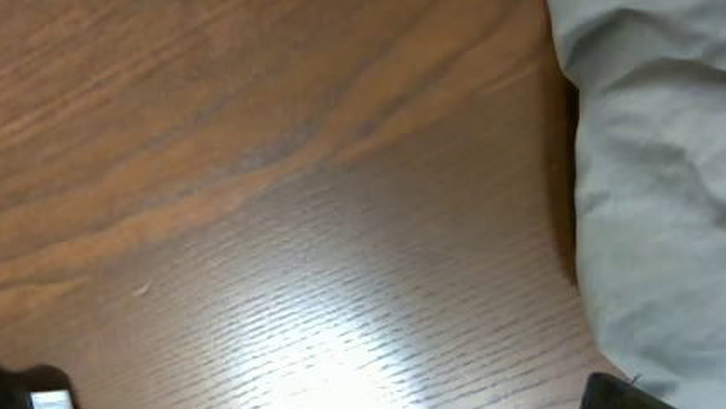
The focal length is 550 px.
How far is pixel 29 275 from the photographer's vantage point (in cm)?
27.4

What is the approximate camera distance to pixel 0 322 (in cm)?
28.0

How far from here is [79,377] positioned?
28.8cm

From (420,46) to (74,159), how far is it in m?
0.175

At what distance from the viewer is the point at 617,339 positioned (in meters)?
0.252

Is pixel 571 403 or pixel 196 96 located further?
pixel 571 403

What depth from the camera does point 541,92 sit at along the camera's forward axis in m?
0.259

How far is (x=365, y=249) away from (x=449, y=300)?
4.9 centimetres

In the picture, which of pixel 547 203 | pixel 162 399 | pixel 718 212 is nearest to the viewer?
pixel 718 212

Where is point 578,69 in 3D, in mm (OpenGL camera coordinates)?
(89, 57, -243)

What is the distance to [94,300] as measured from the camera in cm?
27.8

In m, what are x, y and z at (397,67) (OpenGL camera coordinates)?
(0.015, 0.062, -0.255)

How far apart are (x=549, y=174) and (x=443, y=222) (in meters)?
0.053

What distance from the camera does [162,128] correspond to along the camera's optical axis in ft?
0.849

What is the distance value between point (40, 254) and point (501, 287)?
9.32 inches

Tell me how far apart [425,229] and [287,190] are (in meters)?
0.069

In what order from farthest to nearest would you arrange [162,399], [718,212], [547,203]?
[162,399] > [547,203] > [718,212]

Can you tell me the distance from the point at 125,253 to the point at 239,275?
0.198 ft

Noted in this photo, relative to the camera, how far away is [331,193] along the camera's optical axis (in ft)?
0.877

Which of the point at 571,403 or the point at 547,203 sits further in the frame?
the point at 571,403

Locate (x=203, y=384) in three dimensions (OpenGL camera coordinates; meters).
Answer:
(-0.086, -0.097, -0.289)

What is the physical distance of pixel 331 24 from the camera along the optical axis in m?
0.250

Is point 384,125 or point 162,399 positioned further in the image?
point 162,399
